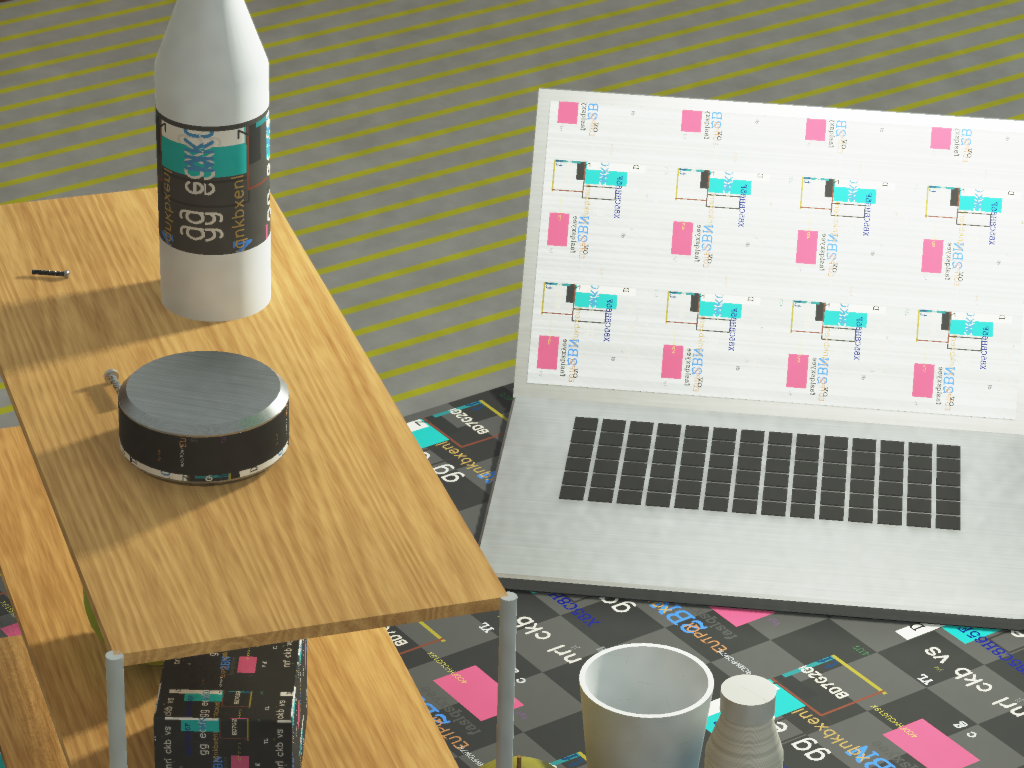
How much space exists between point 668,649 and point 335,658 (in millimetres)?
210

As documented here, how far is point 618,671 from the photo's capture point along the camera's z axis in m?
1.94

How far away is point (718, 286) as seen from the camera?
2.38m

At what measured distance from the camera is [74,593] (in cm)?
188.0

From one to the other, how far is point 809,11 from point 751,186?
310.7cm

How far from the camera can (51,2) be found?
5402 millimetres

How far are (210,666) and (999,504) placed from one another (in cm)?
75.0

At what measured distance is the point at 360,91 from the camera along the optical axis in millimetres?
5125

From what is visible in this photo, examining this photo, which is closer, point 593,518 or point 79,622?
point 79,622

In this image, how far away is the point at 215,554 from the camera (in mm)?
1639

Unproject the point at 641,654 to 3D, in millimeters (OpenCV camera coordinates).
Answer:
(73, 153, 1937)

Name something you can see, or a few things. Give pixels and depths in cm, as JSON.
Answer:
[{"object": "bolt", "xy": [112, 379], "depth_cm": 177.9}, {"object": "laptop", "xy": [769, 361], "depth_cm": 237.0}]

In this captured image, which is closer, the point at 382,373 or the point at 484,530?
the point at 484,530

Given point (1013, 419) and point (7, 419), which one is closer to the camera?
point (1013, 419)

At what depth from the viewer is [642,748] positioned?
1885 millimetres

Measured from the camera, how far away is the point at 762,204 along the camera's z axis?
7.815ft

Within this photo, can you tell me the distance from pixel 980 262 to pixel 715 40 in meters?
3.00

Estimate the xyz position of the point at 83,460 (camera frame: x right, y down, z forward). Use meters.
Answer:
(-0.214, 0.038, 1.715)
